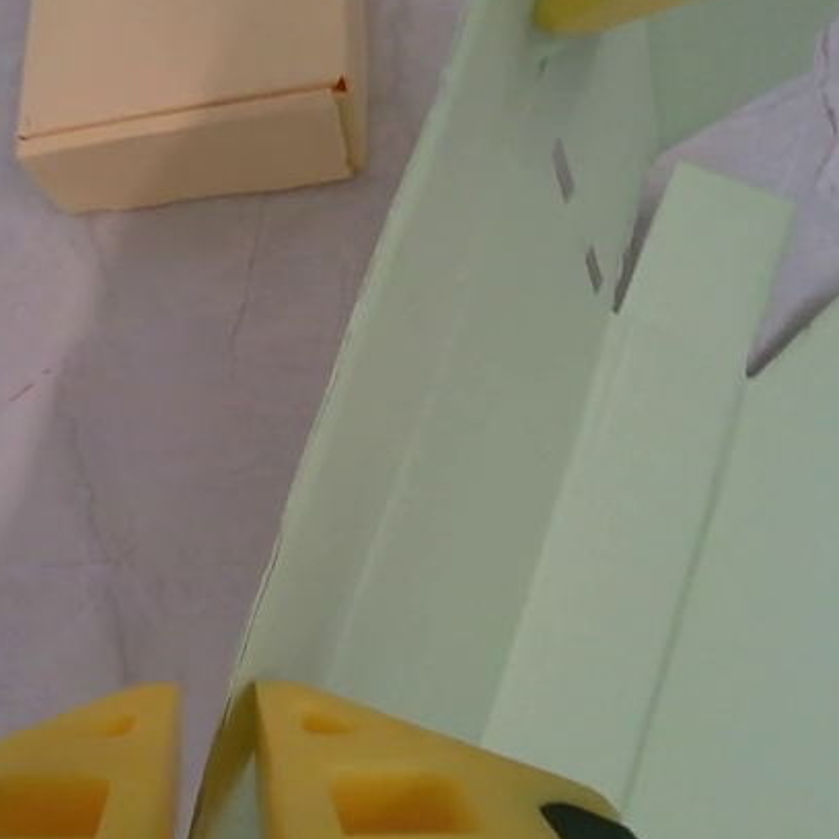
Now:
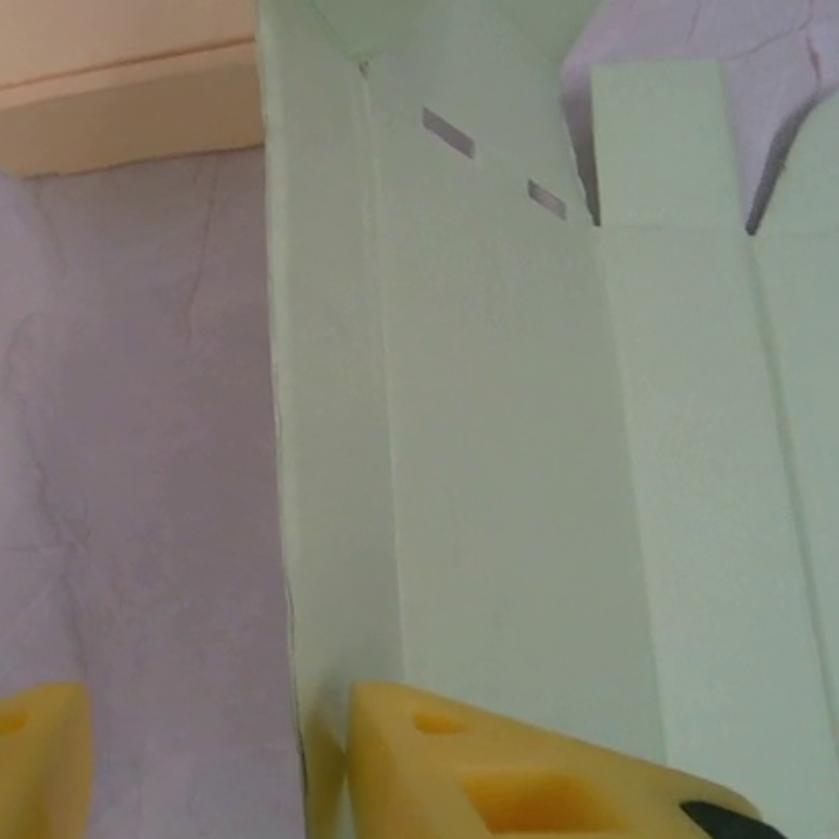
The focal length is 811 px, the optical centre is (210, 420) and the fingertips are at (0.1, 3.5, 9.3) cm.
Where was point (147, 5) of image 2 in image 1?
[206, 56]
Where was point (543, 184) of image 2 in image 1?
[598, 254]
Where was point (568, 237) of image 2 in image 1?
[591, 311]
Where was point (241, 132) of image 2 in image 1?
[289, 175]
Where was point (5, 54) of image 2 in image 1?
[68, 99]
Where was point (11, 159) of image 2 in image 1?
[69, 196]
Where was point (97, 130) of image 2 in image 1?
[152, 171]
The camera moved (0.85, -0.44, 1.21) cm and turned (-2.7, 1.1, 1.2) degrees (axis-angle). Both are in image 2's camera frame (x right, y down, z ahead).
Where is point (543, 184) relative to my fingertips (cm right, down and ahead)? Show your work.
Same point in image 1: (598, 254)
Lens distortion: too large to triangulate
Depth ~ 18.6 cm
Right of the camera = (x - centre x) * depth / focal length = (543 - 210) * 18.6 / 811 = 7.6 cm
Down from the camera = (y - centre y) * depth / focal length = (184 - 420) * 18.6 / 811 = -5.4 cm
From the fingertips = (right, down, depth) - fingertips = (7.6, -5.4, 18.6) - (0.1, 3.5, 9.3) = (7.5, -8.9, 9.3) cm
Would closing now pinch that exact spot? no
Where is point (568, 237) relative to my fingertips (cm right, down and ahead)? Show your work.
Same point in image 1: (591, 311)
Lens distortion: too large to triangulate
Depth ~ 19.3 cm
Right of the camera = (x - centre x) * depth / focal length = (568 - 210) * 19.3 / 811 = 8.5 cm
Down from the camera = (y - centre y) * depth / focal length = (237 - 420) * 19.3 / 811 = -4.4 cm
From the fingertips = (right, down, depth) - fingertips = (8.5, -4.4, 19.3) - (0.1, 3.5, 9.3) = (8.4, -7.9, 10.0) cm
Would closing now pinch that exact spot? no
